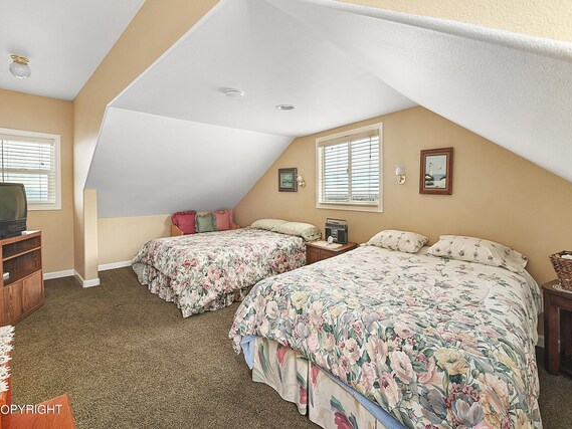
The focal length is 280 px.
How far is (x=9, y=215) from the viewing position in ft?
9.12

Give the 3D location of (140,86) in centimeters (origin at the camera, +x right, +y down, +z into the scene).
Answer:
(-130, -113, 241)

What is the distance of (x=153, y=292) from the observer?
12.1 feet

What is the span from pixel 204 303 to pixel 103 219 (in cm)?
281

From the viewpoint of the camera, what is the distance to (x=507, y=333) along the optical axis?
1346 millimetres

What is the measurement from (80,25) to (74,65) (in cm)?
91

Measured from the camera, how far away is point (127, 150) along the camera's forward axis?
11.5 ft

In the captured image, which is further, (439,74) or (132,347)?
(132,347)

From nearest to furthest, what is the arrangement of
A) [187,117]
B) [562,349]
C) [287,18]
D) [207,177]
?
[287,18], [562,349], [187,117], [207,177]

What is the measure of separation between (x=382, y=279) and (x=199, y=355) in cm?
162

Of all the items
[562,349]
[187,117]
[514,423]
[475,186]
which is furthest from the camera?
[187,117]

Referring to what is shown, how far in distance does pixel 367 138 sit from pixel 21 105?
4.79m

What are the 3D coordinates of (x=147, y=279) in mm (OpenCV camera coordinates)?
(-2019, 946, 3951)

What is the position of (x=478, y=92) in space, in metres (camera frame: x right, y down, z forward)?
(0.71, -0.45, 1.08)

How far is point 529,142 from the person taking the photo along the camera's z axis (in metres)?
1.48

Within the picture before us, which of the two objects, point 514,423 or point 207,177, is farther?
point 207,177

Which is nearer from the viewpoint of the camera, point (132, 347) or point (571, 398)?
point (571, 398)

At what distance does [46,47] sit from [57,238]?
2.81 m

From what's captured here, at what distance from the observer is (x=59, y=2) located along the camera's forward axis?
6.53 feet

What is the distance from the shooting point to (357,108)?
10.3 ft

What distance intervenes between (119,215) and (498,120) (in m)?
5.14

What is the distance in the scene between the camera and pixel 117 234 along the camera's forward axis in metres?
4.72

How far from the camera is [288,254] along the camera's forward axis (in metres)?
3.88
